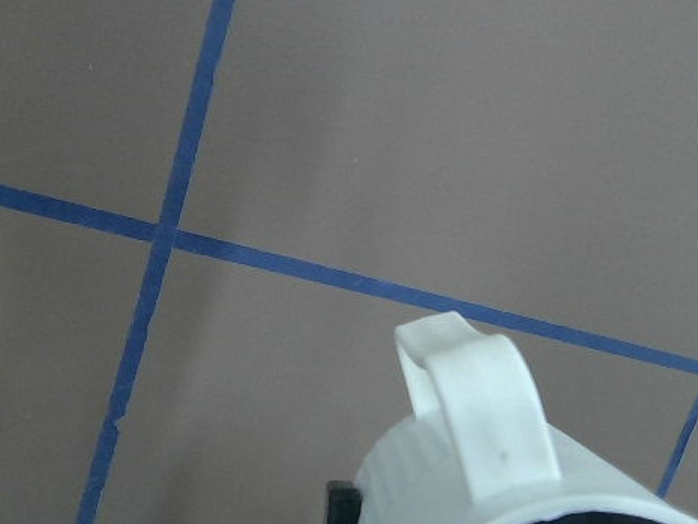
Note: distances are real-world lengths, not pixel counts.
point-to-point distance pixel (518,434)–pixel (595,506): 1 inch
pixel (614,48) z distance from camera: 16 inches
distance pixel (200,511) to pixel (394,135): 9 inches
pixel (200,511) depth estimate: 15 inches
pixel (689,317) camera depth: 19 inches
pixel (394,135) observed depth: 15 inches
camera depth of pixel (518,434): 6 inches
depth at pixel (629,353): 18 inches
